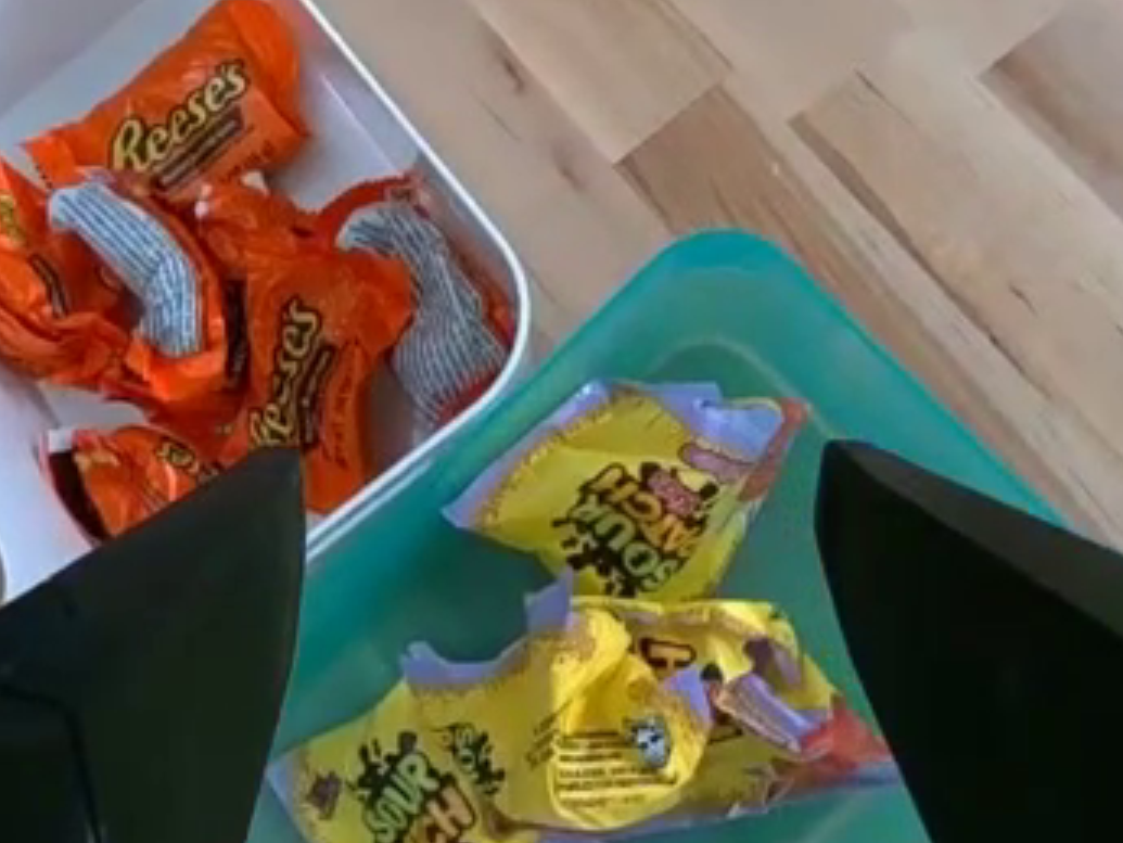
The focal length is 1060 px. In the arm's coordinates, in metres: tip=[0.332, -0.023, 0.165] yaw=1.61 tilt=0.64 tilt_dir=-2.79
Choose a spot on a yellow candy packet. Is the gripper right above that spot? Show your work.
Yellow candy packet: at (626, 496)
Going straight down, the gripper lands at: (661, 535)
Gap right in the image: about -0.008 m
Gap up in the image: about 0.009 m
Image right, in the arm's axes = (cos(yaw), sin(yaw)) = (cos(1.61), sin(1.61)) = (-0.039, 0.999)
Image up, in the arm's axes = (-sin(yaw), cos(yaw)) = (-0.999, -0.039)
Move = gap right * image right + gap up * image up = -0.008 * (-0.039, 0.999) + 0.009 * (-0.999, -0.039) = (-0.009, -0.008) m
Target = tip + move = (0.332, -0.023) + (-0.009, -0.008) = (0.323, -0.031) m
Distance to move = sqrt((-0.009)^2 + (-0.008)^2) = 0.012 m
Lined up (within 0.02 m)? 0.012 < 0.02, so yes
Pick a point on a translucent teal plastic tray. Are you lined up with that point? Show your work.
Translucent teal plastic tray: at (727, 320)
Going straight down, the gripper lands at: (661, 535)
Gap right in the image: about 0.017 m
Gap up in the image: about 0.053 m
Image right, in the arm's axes = (cos(yaw), sin(yaw)) = (cos(1.61), sin(1.61)) = (-0.039, 0.999)
Image up, in the arm's axes = (-sin(yaw), cos(yaw)) = (-0.999, -0.039)
Move = gap right * image right + gap up * image up = 0.017 * (-0.039, 0.999) + 0.053 * (-0.999, -0.039) = (-0.054, 0.015) m
Target = tip + move = (0.332, -0.023) + (-0.054, 0.015) = (0.278, -0.008) m
Distance to move = sqrt((-0.054)^2 + 0.015^2) = 0.056 m
Lined up (within 0.02 m)? 0.056 >= 0.02, so no
